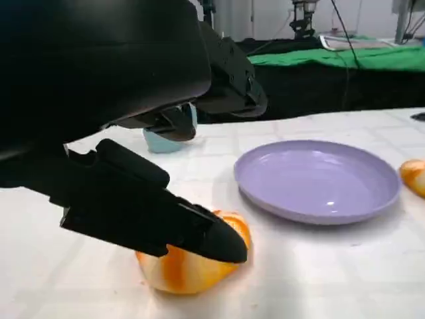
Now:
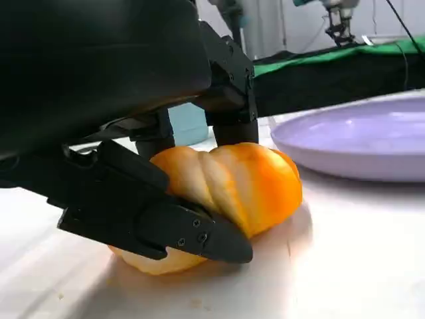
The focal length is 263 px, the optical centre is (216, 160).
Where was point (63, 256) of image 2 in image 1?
[100, 263]
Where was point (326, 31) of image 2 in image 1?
[290, 24]
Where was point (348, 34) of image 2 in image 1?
[310, 28]
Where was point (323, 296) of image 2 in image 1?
[251, 291]
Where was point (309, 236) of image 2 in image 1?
[249, 255]
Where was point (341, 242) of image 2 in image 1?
[265, 260]
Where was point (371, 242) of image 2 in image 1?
[279, 261]
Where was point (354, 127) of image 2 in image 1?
[291, 160]
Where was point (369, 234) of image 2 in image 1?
[279, 256]
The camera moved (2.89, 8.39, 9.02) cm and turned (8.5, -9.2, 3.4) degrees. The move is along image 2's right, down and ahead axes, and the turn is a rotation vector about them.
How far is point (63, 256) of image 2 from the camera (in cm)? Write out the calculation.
Match in image 1: (100, 263)
Lens distortion: small
With the camera's turn undone = (100, 263) rotated by (-8.5, 9.2, -3.4) degrees = (149, 310)
Disparity in x = 149 - 63 = 86 px
Pixels from centre = 149 - 216 = -67 px
Depth = (focal length × move right - pixels from centre × move ahead) / disparity = (263 × 2.89 - (-67) × 9.02) / 86 = (760.07 - (-604.34)) / 86 = 1364.41 / 86 = 15.9 cm
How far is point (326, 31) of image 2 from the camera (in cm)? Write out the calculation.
Match in image 1: (290, 24)
Lens distortion: small
With the camera's turn undone = (290, 24) rotated by (-8.5, 9.2, -3.4) degrees = (324, 59)
Disparity in y = 59 - 31 = 28 px
Pixels from centre = 59 - 160 = -101 px
Depth = (focal length × move down - pixels from centre × move ahead) / disparity = (263 × 8.39 - (-101) × 9.02) / 28 = (2206.57 - (-911.02)) / 28 = 3117.59 / 28 = 111.3 cm
